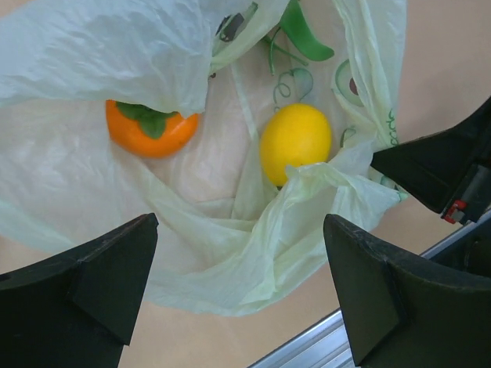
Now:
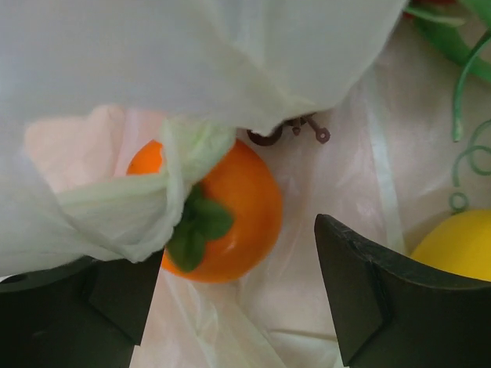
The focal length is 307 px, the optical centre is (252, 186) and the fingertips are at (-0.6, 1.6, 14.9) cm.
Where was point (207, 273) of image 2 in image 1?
[160, 146]
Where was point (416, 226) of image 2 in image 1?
[261, 124]
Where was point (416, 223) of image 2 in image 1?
[261, 122]
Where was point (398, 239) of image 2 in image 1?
[254, 131]
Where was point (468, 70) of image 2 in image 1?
[272, 46]
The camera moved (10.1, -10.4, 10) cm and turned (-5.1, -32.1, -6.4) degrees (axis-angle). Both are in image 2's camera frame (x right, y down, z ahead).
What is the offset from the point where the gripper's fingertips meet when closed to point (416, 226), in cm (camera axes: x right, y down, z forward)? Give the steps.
Match in image 1: (261, 124)
Lens distortion: small
Corrected for the turn = (261, 124) rotated by (5.1, 32.1, 6.4) degrees = (471, 91)
Disparity in y = 91 − 226 = -135 px
Pixels from centre = 91 − 186 = -95 px
Depth = (focal length × move down − pixels from centre × move ahead) ÷ disparity = (307 × (-10.4) − (-95) × 10) ÷ (-135) = (-3192.8 − (-950)) ÷ (-135) = -2242.8 ÷ (-135) = 16.6 cm
Right of the camera = (x − centre x) × depth ÷ focal length = (416 − 252) × 16.6 ÷ 307 = 8.9 cm
Down from the camera = (y − centre y) × depth ÷ focal length = (226 − 186) × 16.6 ÷ 307 = 2.2 cm
From the fingertips = (right, down, depth) − fingertips = (8.9, 2.2, 16.6) − (-0.6, 1.6, 14.9) = (9.5, 0.6, 1.7) cm
Between the fingers? no
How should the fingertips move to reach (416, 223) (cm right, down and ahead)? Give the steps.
Match in image 1: (261, 122)
Lens distortion: small
Corrected for the turn = (261, 122) rotated by (5.1, 32.1, 6.4) degrees = (472, 88)
Disparity in y = 88 − 223 = -135 px
Pixels from centre = 88 − 186 = -98 px
Depth = (focal length × move down − pixels from centre × move ahead) ÷ disparity = (307 × (-10.4) − (-98) × 10) ÷ (-135) = (-3192.8 − (-980)) ÷ (-135) = -2212.8 ÷ (-135) = 16.4 cm
Right of the camera = (x − centre x) × depth ÷ focal length = (416 − 252) × 16.4 ÷ 307 = 8.8 cm
Down from the camera = (y − centre y) × depth ÷ focal length = (223 − 186) × 16.4 ÷ 307 = 2.0 cm
From the fingertips = (right, down, depth) − fingertips = (8.8, 2.0, 16.4) − (-0.6, 1.6, 14.9) = (9.4, 0.4, 1.5) cm
Between the fingers? no
